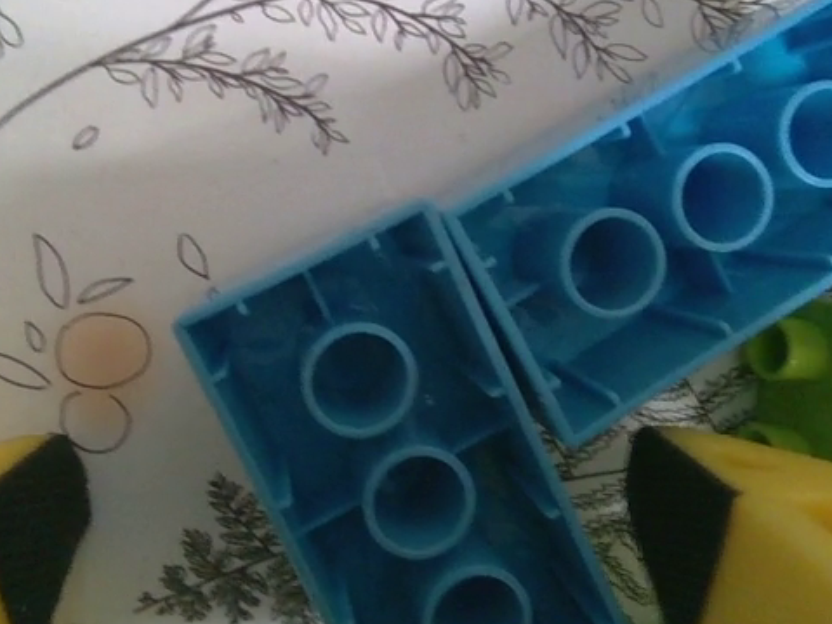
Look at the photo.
After the wrist spins the camera half a turn around its viewing axis, where would the lime green lego seen at x=820, y=360 be relative to the blue lego seen at x=356, y=378: right or left?
A. right B. left
B
To drag the lime green lego seen at x=820, y=360 away from the blue lego seen at x=356, y=378, should I pull it rightward in the picture?
A. no B. yes
B
